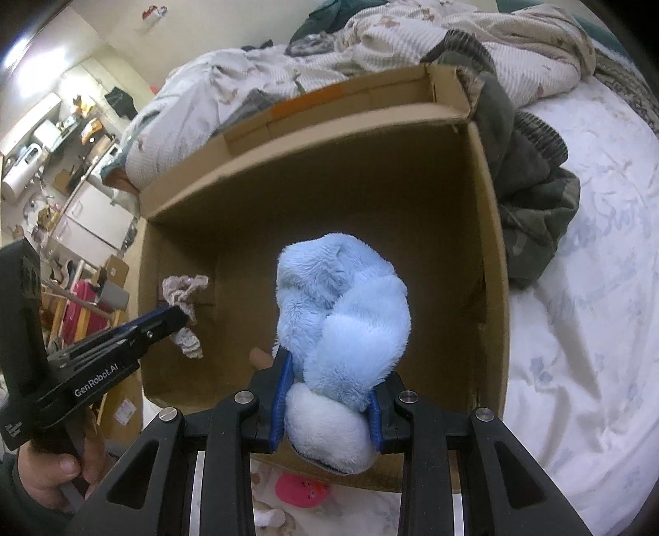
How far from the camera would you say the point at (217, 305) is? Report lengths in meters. 0.281 m
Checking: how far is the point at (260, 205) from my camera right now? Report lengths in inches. 7.7 in
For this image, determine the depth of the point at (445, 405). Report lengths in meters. 0.167 m
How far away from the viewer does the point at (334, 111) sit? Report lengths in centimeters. 24.6 cm
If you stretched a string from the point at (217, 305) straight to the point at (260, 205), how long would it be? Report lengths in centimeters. 14.6 cm
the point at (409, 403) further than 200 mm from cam No
